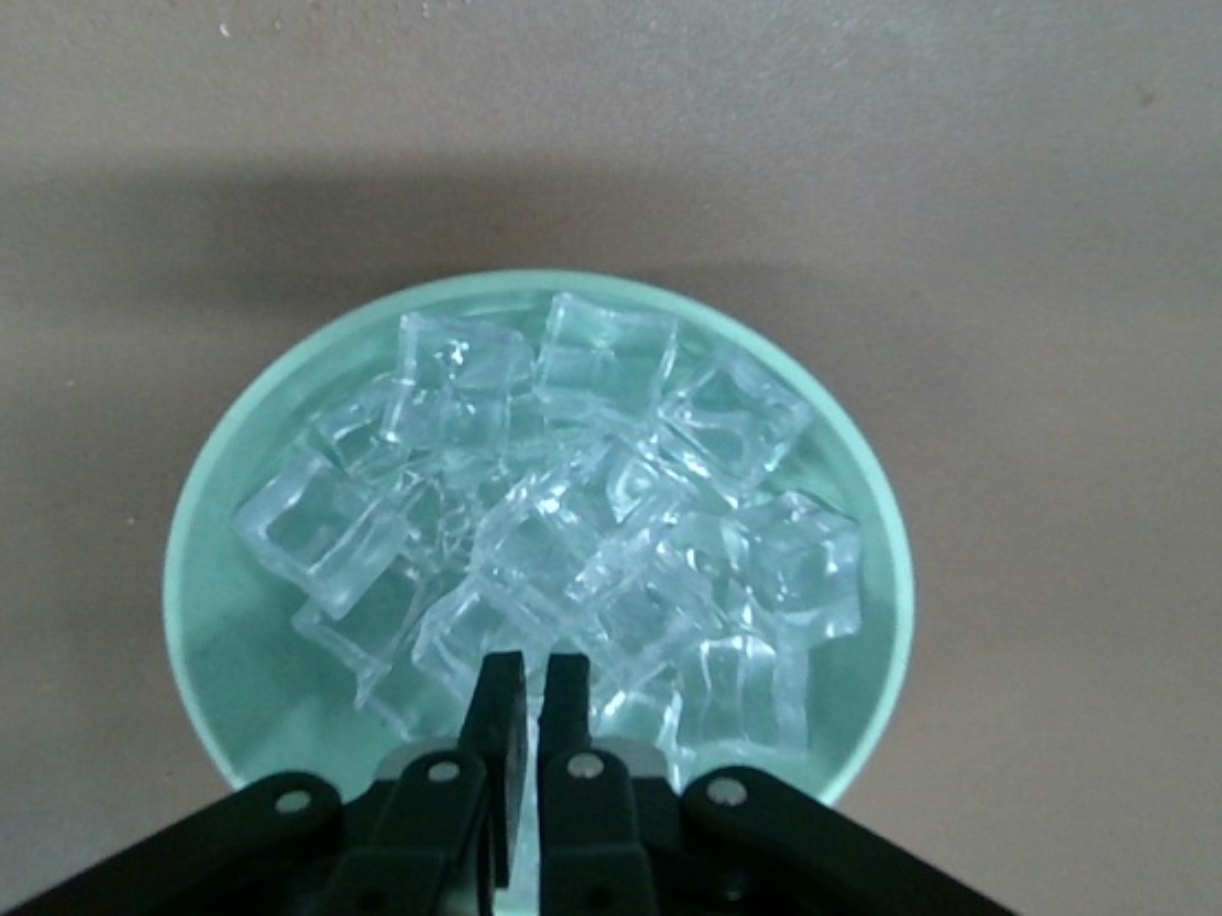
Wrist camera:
The ice at column 800, row 569 — depth? Answer in a sentence.
=> The z-distance from the camera to the ice at column 800, row 569 is 6.5 inches.
Judging by the image, how wide do you think the ice at column 800, row 569 is? Answer in a sentence.
=> A grasp on the ice at column 800, row 569 requires a jaw opening of about 0.9 inches.
